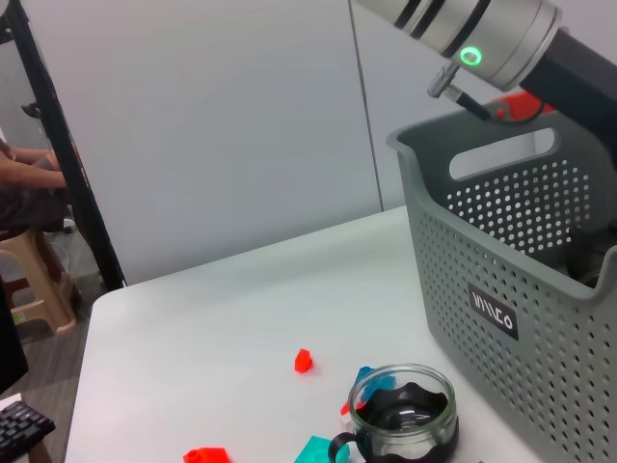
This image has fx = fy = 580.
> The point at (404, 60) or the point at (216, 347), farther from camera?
The point at (404, 60)
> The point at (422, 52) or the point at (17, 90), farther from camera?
The point at (17, 90)
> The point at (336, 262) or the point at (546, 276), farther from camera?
The point at (336, 262)
